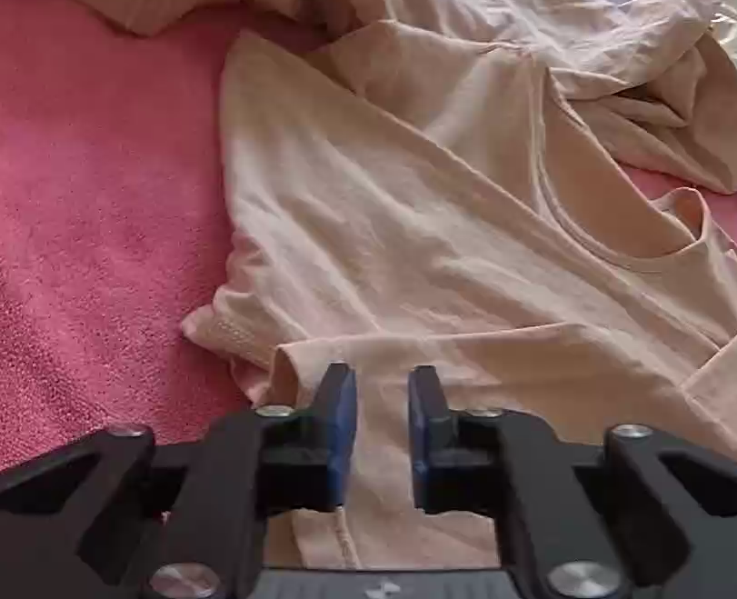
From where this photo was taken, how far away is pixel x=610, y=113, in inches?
15.3 in
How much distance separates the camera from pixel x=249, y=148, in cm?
23.8 cm
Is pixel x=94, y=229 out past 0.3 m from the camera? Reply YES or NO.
NO
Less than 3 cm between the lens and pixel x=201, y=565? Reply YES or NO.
NO
